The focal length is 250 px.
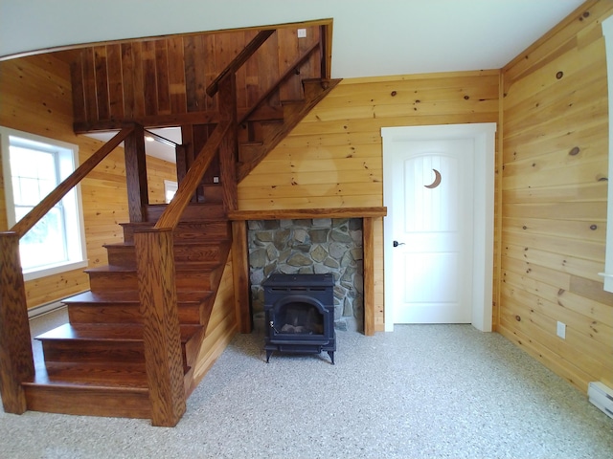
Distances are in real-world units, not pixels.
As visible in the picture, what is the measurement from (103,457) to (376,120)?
3.05 m

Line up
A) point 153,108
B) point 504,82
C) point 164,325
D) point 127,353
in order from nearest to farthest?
1. point 164,325
2. point 127,353
3. point 504,82
4. point 153,108

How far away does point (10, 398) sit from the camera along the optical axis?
1.59 metres

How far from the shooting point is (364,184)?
2445 mm

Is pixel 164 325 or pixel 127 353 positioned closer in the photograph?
pixel 164 325

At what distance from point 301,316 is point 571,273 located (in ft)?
6.53

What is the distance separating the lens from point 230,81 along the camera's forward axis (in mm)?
2459

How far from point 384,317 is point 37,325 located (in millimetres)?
3753

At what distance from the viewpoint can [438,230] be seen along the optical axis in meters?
2.57

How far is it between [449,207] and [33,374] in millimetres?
3603

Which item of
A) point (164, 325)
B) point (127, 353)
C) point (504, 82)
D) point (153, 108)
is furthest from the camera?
point (153, 108)

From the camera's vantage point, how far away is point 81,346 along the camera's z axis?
5.88 ft

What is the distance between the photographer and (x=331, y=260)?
2.54 m

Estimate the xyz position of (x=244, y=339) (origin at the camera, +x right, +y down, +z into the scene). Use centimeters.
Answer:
(-61, 110, 246)

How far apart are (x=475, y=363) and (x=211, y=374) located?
2100 millimetres

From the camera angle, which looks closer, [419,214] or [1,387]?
[1,387]

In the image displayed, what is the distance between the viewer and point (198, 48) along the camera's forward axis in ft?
10.3

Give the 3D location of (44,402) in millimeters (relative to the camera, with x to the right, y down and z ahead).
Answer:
(-1700, 1122, 1607)

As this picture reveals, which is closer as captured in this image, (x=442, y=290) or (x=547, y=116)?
(x=547, y=116)

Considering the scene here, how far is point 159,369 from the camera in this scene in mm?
1427

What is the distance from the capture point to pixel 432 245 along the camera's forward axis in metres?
2.59

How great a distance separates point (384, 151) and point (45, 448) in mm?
3113

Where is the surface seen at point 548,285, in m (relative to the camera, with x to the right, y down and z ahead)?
(1.82, 0.42, 1.87)
